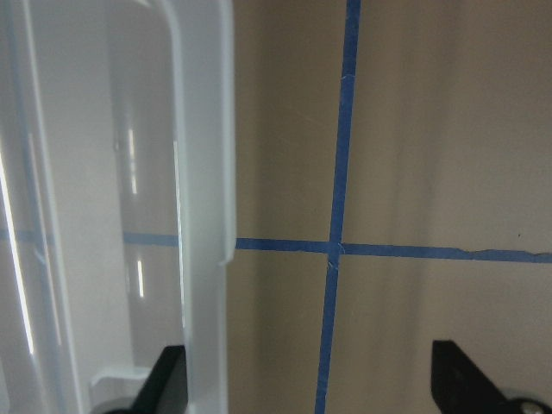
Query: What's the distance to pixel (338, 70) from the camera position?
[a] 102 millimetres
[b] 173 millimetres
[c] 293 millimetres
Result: c
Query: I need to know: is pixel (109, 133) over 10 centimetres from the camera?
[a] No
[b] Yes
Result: b
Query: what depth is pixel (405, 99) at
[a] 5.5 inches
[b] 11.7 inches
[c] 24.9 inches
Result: b
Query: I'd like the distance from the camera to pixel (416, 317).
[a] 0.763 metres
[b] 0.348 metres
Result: b
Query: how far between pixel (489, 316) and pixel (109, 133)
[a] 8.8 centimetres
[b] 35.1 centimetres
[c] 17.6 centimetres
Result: b
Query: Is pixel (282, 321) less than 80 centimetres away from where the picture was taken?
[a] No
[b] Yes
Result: b
